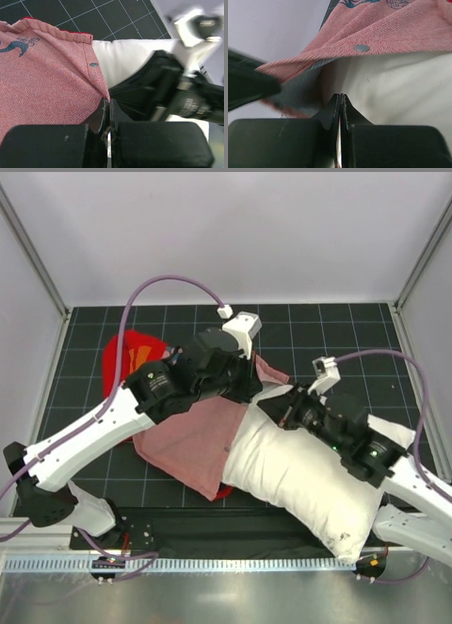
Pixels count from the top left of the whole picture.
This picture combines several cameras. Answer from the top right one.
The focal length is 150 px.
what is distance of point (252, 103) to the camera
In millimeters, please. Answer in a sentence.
Point (252, 103) has a depth from the camera of 715 mm.
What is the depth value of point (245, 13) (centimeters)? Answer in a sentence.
From where the picture was taken, point (245, 13) is about 61.1 cm away.
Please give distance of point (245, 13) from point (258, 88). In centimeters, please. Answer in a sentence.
The direct distance between point (245, 13) and point (258, 88) works out to 67.8 cm.
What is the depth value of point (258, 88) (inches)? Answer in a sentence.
The range from the camera to point (258, 88) is 4.0 in.
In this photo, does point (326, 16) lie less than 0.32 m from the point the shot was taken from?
no
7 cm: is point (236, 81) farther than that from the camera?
yes
